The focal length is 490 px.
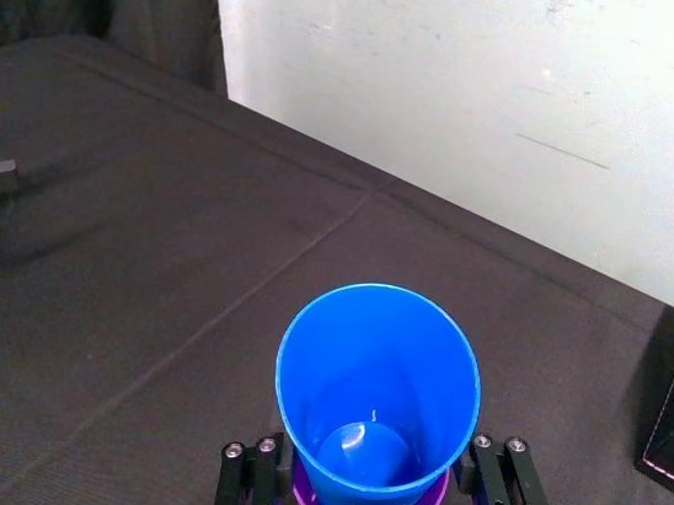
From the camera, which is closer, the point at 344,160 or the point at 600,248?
the point at 344,160

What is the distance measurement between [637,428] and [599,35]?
43.7 centimetres

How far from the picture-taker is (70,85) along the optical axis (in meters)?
0.599

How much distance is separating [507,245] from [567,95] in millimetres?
289

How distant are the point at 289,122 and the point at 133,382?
0.727 metres

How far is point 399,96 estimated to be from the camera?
2.452 feet

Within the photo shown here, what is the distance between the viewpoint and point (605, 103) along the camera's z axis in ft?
1.841

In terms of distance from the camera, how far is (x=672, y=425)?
25.1 centimetres

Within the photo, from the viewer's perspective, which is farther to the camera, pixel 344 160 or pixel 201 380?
pixel 344 160

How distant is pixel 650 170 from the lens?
0.565 metres

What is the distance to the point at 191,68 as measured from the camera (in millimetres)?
787

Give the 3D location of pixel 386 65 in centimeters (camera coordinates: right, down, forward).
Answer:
(7.6, -28.5, 73.5)

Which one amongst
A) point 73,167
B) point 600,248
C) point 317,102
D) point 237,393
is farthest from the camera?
point 317,102

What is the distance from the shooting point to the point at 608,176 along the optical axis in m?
0.600

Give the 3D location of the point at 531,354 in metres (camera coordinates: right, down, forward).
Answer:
(0.133, 0.070, 0.328)

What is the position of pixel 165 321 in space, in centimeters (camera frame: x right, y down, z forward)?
(-11.9, 4.8, 33.6)

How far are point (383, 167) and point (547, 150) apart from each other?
0.286 metres

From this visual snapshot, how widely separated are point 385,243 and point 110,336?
0.716 ft

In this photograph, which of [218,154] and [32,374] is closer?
[32,374]

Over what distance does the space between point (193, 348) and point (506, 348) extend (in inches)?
8.30

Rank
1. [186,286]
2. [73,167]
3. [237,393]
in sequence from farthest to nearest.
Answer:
[73,167], [186,286], [237,393]

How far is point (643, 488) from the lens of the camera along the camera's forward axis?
0.265m

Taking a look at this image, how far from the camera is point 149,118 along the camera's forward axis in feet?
1.790
